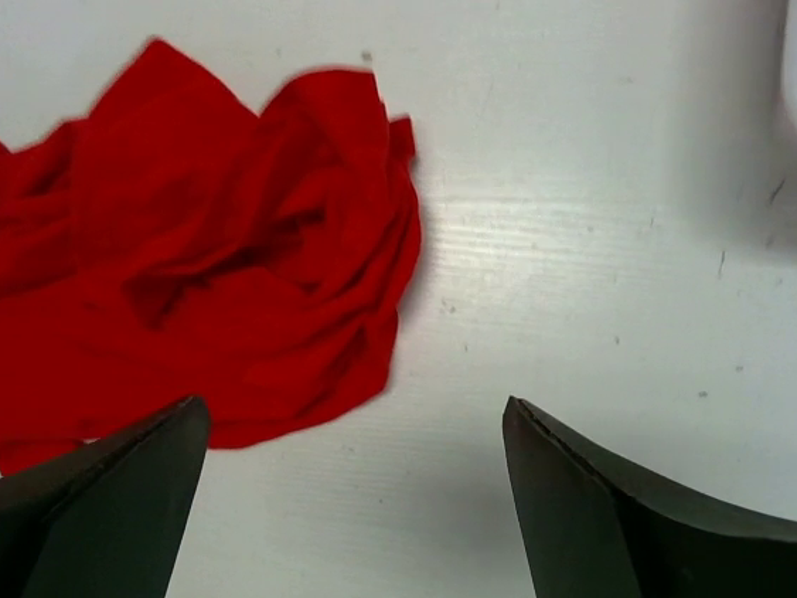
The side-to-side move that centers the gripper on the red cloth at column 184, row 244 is 0.096 m left.
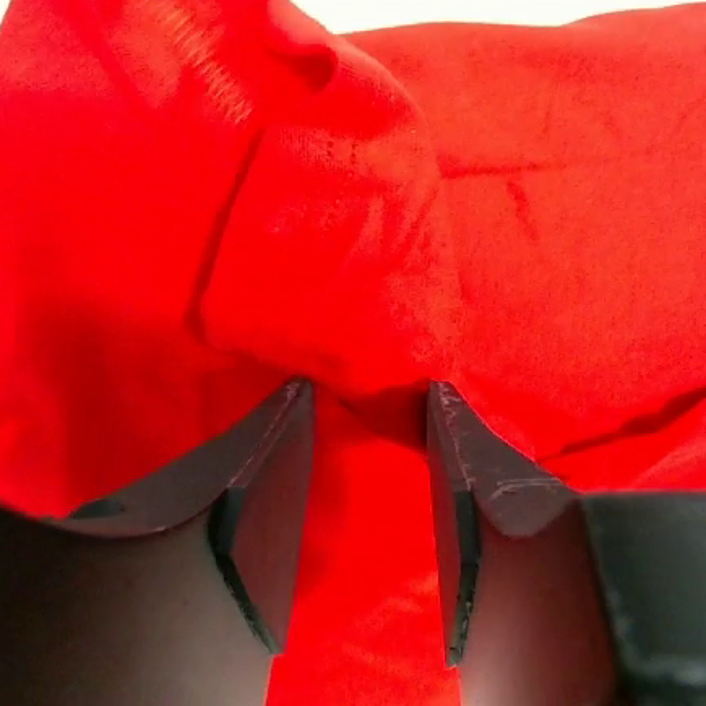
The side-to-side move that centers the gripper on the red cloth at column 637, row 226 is 0.086 m right.
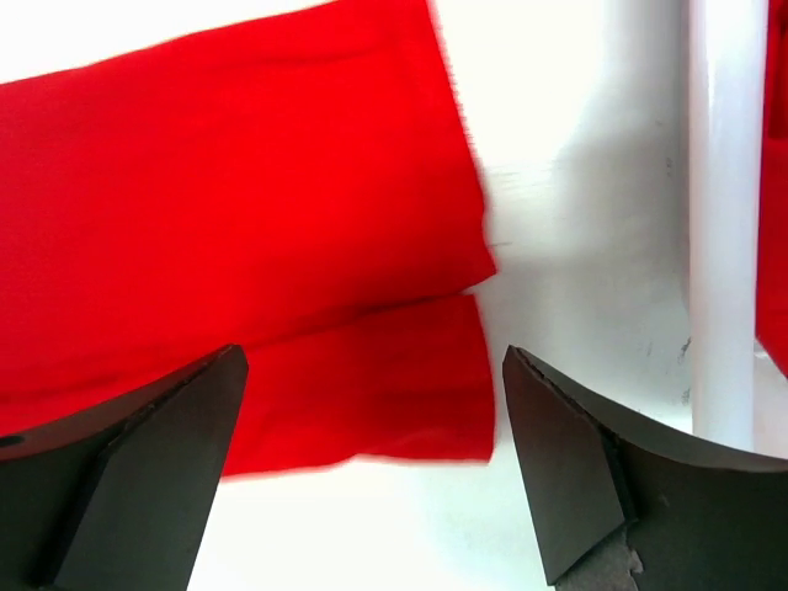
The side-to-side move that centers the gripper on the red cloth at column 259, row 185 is 0.054 m left.
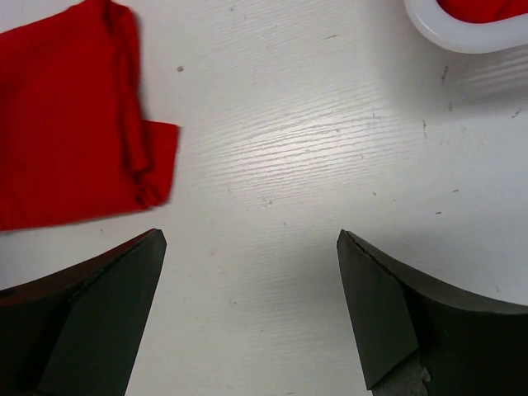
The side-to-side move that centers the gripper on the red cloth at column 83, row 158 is 0.185 m left.
